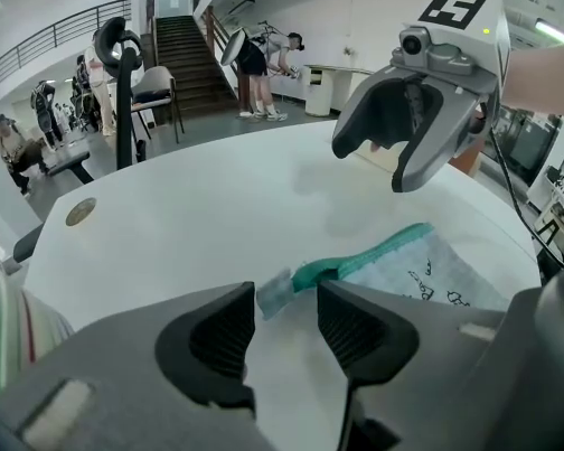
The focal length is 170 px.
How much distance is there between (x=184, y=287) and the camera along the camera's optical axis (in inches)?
4.86

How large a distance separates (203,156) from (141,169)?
0.110 m

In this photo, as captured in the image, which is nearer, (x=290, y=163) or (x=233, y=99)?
(x=290, y=163)

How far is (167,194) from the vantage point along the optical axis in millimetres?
191

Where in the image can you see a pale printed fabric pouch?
(431,274)

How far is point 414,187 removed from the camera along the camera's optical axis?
88mm

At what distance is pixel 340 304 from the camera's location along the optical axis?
0.251 feet

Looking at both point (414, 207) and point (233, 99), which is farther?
point (233, 99)

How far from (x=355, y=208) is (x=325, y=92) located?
2.685m

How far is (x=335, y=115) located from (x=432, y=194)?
284.0cm

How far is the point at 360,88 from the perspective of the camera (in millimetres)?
123

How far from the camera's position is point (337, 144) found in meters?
0.136

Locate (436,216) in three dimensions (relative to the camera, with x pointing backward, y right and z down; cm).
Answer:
(-19.1, 22.0, -0.5)

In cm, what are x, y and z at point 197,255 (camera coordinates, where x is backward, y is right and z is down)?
(-14.3, -7.5, 2.9)

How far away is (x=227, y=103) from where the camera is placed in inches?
92.29

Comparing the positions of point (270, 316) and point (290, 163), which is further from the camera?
point (290, 163)

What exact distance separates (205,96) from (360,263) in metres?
3.355

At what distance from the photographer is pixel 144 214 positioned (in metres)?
0.166
